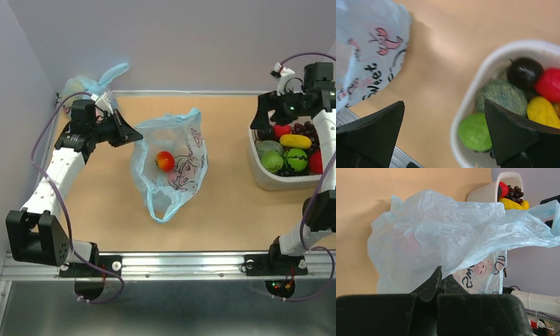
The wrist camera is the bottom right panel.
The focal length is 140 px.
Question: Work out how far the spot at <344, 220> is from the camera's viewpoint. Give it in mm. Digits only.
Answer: 268

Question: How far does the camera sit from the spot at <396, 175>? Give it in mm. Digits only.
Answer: 344

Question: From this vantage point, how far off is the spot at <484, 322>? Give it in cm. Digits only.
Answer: 3.0

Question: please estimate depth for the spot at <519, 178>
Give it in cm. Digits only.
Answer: 62.4

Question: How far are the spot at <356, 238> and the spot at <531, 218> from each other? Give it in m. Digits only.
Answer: 0.325

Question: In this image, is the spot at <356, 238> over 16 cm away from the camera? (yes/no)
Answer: yes

